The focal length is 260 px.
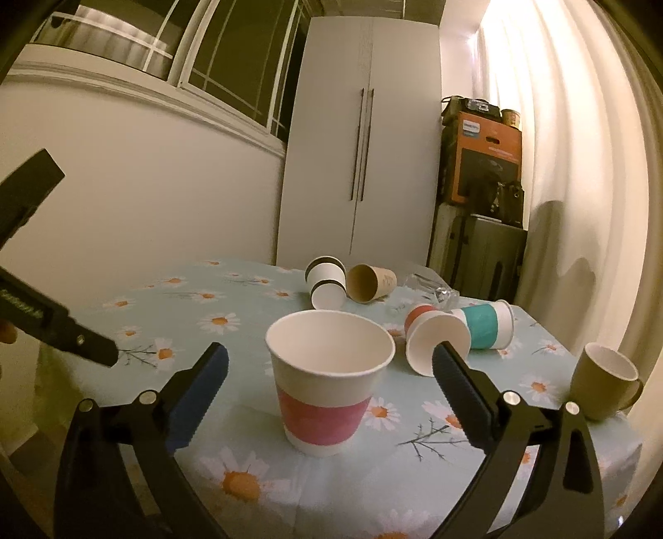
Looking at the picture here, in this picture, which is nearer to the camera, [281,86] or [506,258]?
[506,258]

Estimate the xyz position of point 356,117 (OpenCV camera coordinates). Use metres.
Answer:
(0.191, -1.037, 1.443)

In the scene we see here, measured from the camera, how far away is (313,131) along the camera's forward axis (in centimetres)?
151.9

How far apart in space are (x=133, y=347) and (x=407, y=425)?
0.998 ft

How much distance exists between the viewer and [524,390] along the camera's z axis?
0.214 m

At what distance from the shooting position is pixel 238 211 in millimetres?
1236

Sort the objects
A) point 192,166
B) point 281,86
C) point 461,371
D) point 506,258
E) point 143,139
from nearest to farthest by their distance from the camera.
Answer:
1. point 461,371
2. point 143,139
3. point 192,166
4. point 506,258
5. point 281,86

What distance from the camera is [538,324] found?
0.402 m

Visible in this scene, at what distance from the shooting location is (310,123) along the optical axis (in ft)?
4.944

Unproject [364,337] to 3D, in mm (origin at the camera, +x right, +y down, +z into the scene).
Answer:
(25, 41, 165)

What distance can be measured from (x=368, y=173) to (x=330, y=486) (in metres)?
1.628

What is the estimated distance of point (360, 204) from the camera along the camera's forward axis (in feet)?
5.193

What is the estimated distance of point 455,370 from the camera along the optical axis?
8.7cm

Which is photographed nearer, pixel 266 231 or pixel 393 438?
pixel 393 438

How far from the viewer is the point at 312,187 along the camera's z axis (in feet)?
5.300

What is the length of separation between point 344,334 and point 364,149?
1584 millimetres

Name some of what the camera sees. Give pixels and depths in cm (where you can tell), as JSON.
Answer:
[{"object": "olive mug", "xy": [603, 378]}, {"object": "pink band", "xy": [325, 420]}, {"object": "daisy tablecloth", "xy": [215, 332], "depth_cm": 29.8}, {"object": "clear glass", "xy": [431, 285]}]

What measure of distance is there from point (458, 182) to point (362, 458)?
138.3 centimetres
